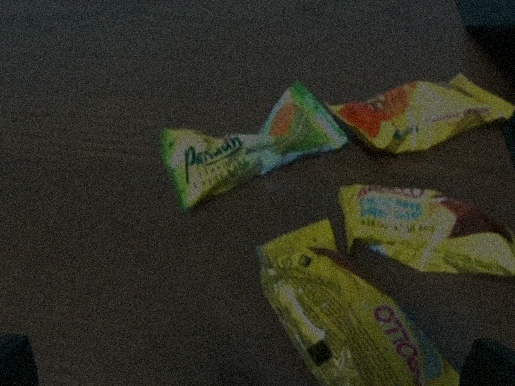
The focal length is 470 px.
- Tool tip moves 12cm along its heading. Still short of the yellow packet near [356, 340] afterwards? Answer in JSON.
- {"estimate": false}
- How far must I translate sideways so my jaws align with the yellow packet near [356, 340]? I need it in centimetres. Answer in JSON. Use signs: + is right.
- {"right_cm": 5.1}
